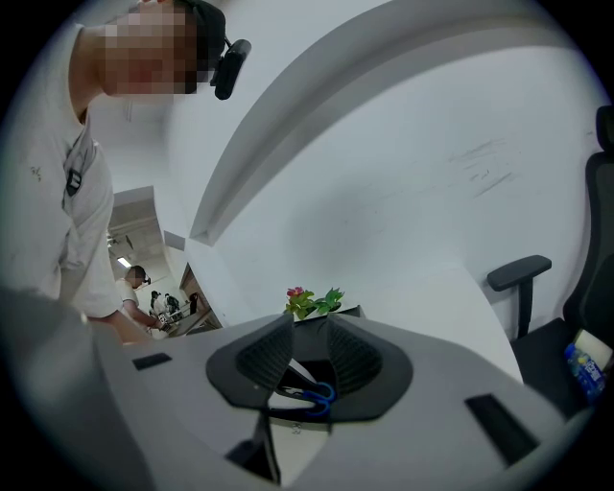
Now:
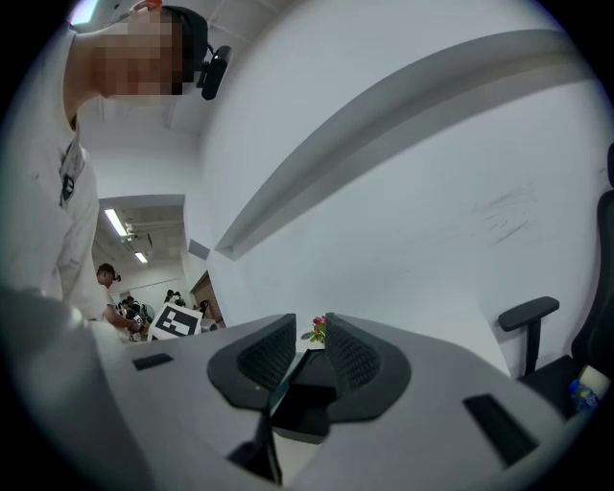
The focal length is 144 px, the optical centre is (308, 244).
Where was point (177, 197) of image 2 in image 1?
[146, 189]
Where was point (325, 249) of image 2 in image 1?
[296, 218]
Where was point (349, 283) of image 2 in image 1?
[324, 250]
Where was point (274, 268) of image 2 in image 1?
[250, 247]
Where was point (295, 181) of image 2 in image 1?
[258, 150]
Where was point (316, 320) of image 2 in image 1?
[290, 292]
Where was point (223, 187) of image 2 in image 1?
[187, 170]
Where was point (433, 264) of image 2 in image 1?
[410, 220]
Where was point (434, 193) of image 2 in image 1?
[405, 142]
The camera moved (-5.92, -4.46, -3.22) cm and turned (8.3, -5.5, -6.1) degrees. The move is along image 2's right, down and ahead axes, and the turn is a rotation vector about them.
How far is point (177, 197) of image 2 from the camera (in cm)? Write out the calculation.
In image 1: (146, 189)
Lens distortion: too large to triangulate
Estimated depth ≈ 107.0 cm
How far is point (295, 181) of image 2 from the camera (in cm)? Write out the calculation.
In image 1: (258, 150)
Lens distortion: too large to triangulate
Estimated depth ≈ 62.1 cm
